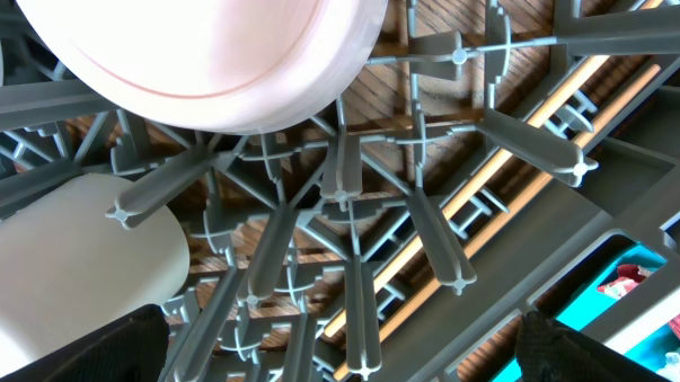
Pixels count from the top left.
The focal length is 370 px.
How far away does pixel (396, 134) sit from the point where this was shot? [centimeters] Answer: 18.3 centimeters
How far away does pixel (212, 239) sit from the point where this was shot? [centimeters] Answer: 18.8 centimeters
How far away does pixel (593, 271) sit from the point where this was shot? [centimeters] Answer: 21.7 centimeters
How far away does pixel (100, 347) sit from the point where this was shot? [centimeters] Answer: 7.0 centimeters
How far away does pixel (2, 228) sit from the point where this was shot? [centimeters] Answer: 13.6 centimeters
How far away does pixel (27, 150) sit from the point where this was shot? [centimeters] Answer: 19.3 centimeters
